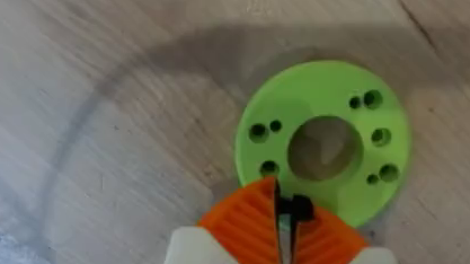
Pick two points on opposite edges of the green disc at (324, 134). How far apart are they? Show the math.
True span ≈ 8.5 cm
Opposite edges: (247, 105), (406, 165)
Span in the image = √((406 − 247)² + (165 − 105)²) = 170 px
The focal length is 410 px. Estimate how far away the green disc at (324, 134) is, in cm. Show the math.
Depth = focal length × true span ÷ span in the image = 410 × 8.5 ÷ 170 = 20.5 cm
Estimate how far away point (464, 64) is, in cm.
21.7
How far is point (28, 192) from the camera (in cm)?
21.4
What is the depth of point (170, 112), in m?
0.210
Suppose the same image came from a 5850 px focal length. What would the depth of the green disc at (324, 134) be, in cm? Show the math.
Depth = focal length × true span ÷ span in the image = 5850 × 8.5 ÷ 170 = 292.5 cm
